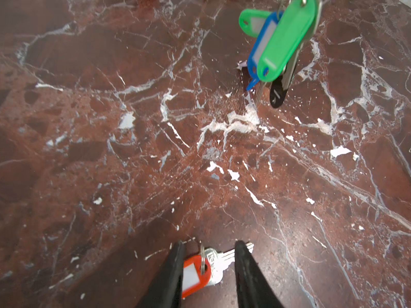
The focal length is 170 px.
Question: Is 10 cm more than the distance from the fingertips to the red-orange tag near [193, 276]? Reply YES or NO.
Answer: YES

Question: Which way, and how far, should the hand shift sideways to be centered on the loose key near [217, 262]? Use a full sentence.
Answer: To line the gripper up with the loose key near [217, 262], it needs to move 0.8 cm right.

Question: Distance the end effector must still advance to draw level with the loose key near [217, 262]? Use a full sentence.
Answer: In the gripper's forward direction, the gap from the tips to the loose key near [217, 262] measures 3.1 cm.

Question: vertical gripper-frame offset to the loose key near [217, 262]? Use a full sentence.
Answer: The vertical component of the loose key near [217, 262]'s offset from the gripper axis, in the wrist image, is 5.6 cm down.

